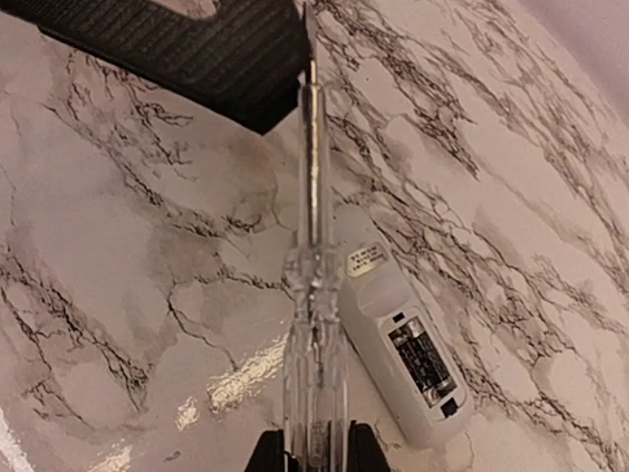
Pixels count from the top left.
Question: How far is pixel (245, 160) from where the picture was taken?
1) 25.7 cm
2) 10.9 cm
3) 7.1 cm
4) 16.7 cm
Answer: 1

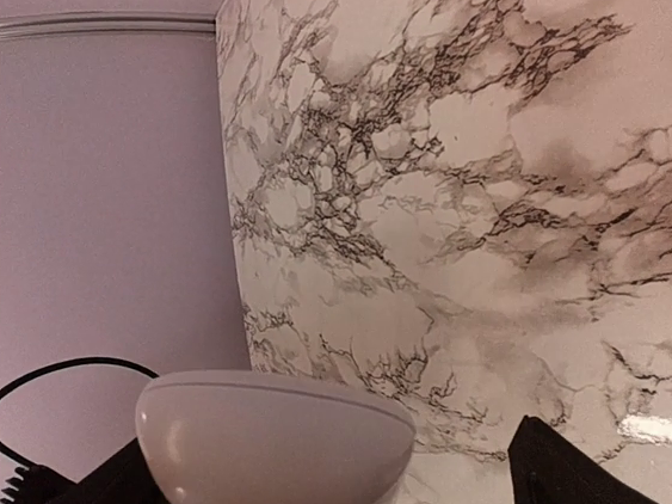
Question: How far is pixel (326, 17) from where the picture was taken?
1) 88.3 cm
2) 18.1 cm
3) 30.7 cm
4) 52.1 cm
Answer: 3

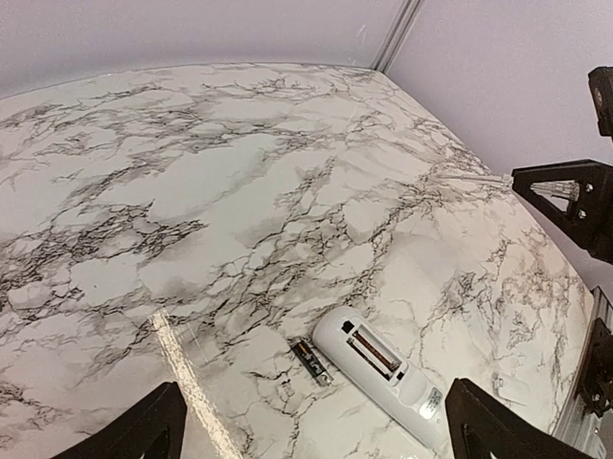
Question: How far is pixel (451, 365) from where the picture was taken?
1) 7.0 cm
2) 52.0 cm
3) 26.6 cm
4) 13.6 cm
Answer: 3

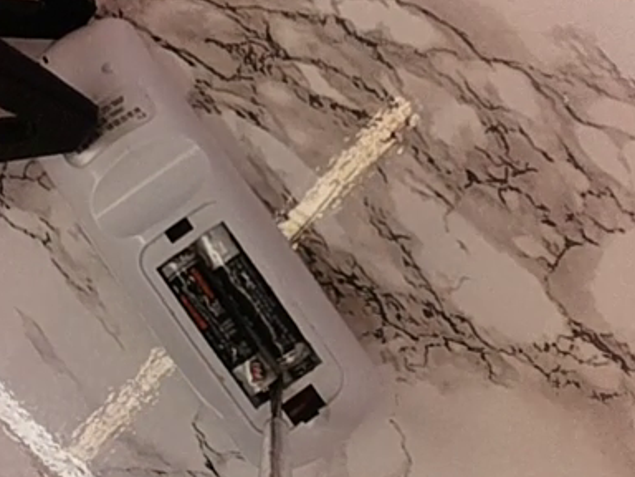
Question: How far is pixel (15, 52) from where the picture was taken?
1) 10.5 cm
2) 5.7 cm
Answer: 1

